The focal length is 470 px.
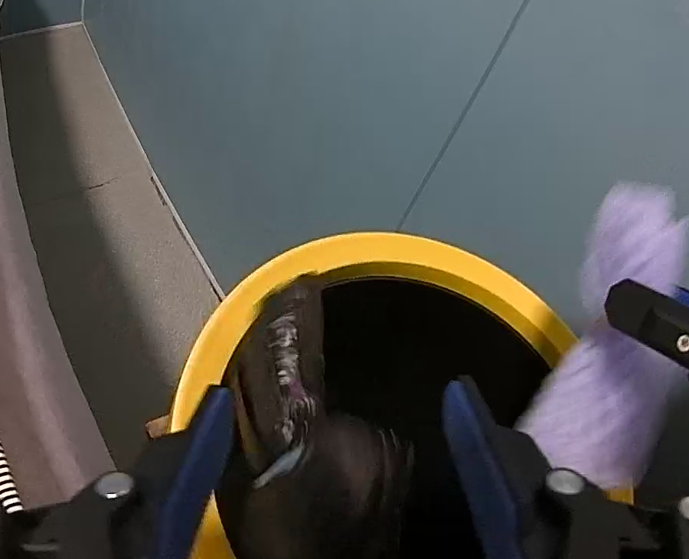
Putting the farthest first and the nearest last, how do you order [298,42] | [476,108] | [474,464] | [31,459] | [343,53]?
[298,42] > [343,53] > [476,108] > [31,459] > [474,464]

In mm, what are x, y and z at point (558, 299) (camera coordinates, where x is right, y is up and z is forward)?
(162, -15, 332)

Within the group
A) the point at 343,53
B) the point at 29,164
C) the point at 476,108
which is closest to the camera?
the point at 476,108

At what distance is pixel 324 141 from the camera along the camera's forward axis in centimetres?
49.1

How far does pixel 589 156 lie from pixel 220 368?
263 millimetres

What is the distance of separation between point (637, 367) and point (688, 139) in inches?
6.35

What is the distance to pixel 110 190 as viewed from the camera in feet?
3.014

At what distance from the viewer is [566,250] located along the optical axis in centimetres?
31.5

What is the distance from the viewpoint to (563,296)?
1.075ft

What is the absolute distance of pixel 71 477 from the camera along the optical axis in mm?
222

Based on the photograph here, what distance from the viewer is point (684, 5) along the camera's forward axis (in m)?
0.187

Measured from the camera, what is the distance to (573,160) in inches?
11.33

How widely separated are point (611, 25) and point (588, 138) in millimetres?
79

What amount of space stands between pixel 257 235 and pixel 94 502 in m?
0.625

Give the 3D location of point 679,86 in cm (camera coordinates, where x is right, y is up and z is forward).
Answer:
(20.1, 11.5, 21.2)

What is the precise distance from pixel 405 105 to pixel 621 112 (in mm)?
193

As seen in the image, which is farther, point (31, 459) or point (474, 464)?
point (31, 459)

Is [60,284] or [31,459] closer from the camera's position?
[31,459]

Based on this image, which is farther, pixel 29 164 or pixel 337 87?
pixel 29 164

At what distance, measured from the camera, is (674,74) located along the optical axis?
0.691ft

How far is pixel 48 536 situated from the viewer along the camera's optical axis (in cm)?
6.3

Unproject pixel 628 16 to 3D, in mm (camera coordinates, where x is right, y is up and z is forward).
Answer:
(177, 162, 218)

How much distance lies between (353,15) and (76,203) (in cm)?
75.2
